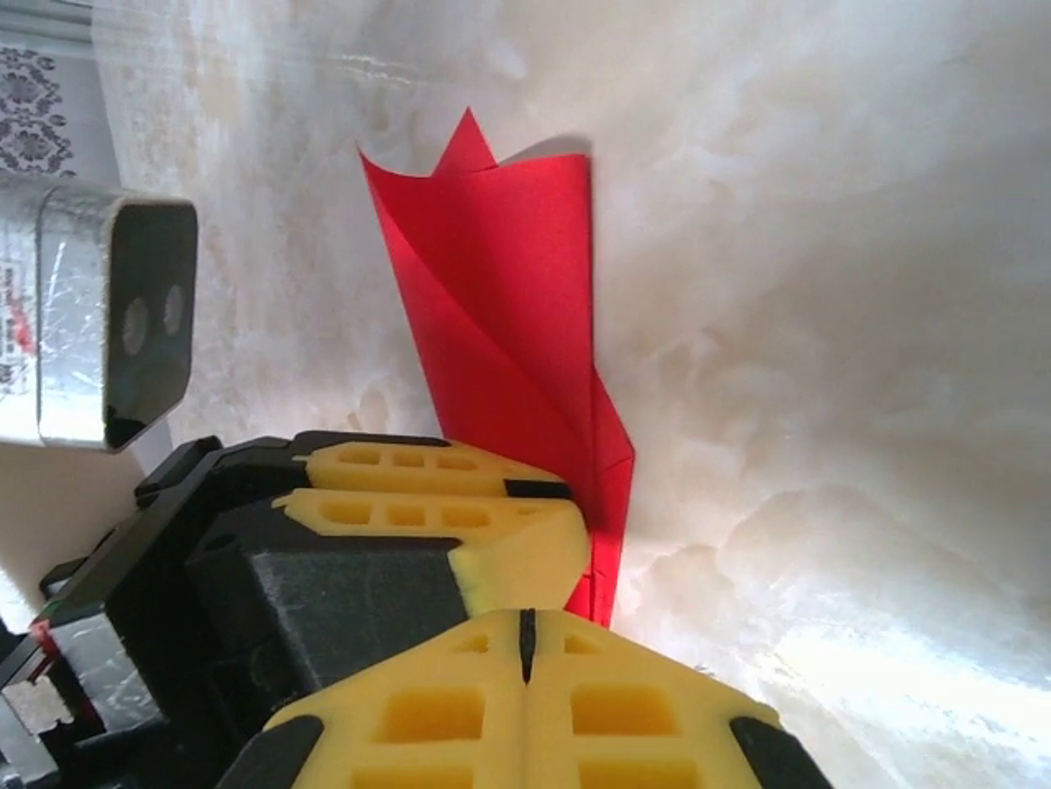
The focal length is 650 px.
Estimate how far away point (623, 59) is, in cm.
12.7
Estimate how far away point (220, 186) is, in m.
0.367
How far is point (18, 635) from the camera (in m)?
0.122
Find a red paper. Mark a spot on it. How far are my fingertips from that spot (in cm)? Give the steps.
Where the fingertips would meet: at (530, 645), depth ≈ 9.3 cm
Red paper: at (486, 239), depth ≈ 16.6 cm
Ahead = object depth - fingertip depth = 16.6 - 9.3 = 7.3 cm
Right of the fingertips ≈ -1.1 cm
Down from the fingertips ≈ -7.7 cm
Distance = √(ahead² + right² + down²) = √(7.3² + (-1.1)² + (-7.7)²) = 10.7 cm
